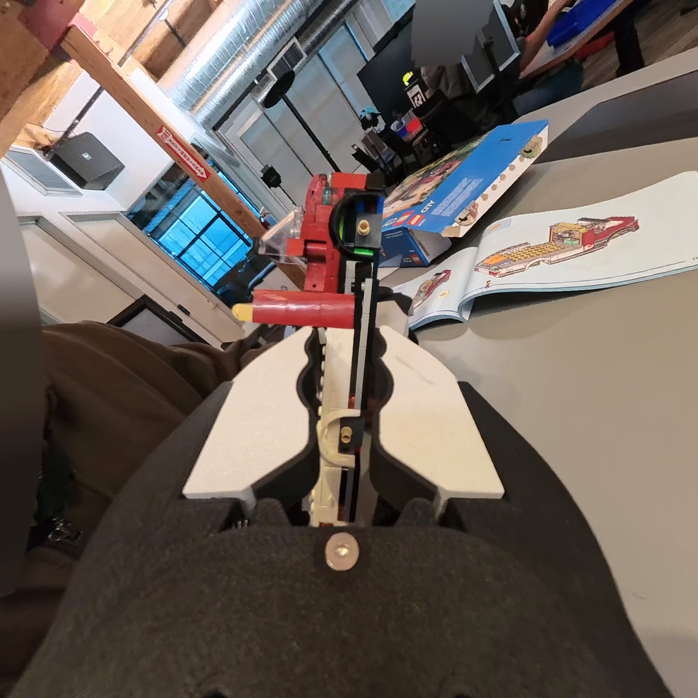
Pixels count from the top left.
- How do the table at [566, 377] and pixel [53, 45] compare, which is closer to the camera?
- the table at [566, 377]
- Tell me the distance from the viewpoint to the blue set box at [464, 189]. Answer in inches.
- 15.7 in
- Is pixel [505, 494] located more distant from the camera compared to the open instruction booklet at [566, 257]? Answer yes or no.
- no
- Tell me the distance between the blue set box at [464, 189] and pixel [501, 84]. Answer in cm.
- 189.2 cm
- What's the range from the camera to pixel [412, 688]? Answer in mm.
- 37 mm
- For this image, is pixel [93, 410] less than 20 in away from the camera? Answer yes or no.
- yes
